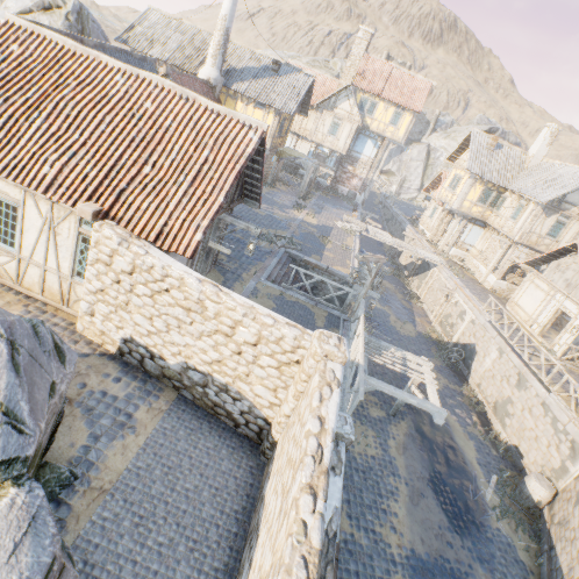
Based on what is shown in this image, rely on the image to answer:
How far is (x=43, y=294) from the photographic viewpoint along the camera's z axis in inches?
389

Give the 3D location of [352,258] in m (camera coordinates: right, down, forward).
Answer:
(3.81, -1.90, 22.17)

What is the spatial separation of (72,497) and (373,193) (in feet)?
167

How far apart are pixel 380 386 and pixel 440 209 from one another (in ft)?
93.4

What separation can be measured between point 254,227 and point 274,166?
20.2 m

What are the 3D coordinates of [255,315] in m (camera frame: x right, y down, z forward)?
(-0.69, 0.51, 7.59)

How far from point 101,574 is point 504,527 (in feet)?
45.0

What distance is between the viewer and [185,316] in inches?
324

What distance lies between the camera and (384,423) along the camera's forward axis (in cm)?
1589

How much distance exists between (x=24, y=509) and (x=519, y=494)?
17.2m

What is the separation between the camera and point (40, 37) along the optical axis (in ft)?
32.8

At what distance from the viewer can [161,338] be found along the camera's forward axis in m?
8.69

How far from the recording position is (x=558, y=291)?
21752 mm

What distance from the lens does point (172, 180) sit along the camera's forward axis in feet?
29.8

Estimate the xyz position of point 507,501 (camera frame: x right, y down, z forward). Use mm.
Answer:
(8464, 8185, 14678)

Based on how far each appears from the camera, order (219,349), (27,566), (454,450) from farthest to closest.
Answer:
(454,450)
(219,349)
(27,566)

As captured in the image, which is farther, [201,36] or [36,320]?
[201,36]

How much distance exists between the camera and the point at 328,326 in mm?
14368

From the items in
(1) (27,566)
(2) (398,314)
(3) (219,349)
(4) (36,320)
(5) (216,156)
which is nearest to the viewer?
(1) (27,566)

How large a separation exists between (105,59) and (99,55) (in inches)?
7.5

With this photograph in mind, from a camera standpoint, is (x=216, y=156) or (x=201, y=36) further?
(x=201, y=36)

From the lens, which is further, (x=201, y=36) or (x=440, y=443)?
(x=201, y=36)

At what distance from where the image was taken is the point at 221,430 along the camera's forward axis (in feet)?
28.1
